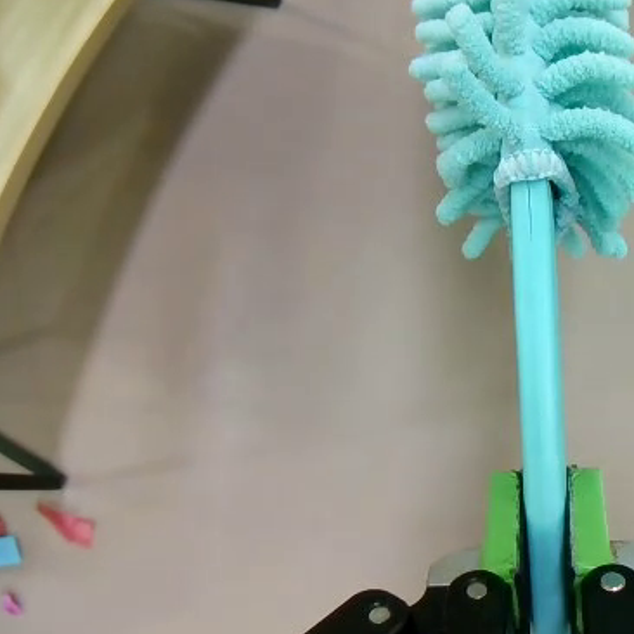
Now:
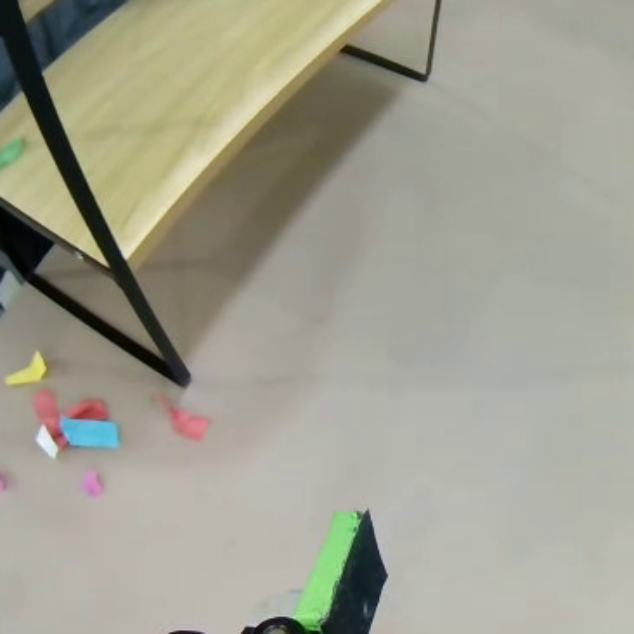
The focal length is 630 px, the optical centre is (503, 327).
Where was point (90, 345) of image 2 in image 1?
out of view
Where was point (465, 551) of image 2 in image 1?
out of view
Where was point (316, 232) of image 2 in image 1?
[160, 262]
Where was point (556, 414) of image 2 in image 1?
[477, 461]
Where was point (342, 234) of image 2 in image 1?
[189, 258]
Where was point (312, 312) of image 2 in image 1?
[170, 373]
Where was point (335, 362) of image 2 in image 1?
[205, 435]
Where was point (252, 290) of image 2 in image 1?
[103, 355]
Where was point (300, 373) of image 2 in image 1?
[170, 454]
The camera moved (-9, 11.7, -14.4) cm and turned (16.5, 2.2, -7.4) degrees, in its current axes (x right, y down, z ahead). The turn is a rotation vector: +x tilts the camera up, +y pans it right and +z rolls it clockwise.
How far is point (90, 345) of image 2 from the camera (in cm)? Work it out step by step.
In image 1: out of view, so can't triangulate
Depth by eye ≈ 43.8 cm
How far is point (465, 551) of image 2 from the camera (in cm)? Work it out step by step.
In image 1: out of view, so can't triangulate
Depth by eye ≈ 42.8 cm
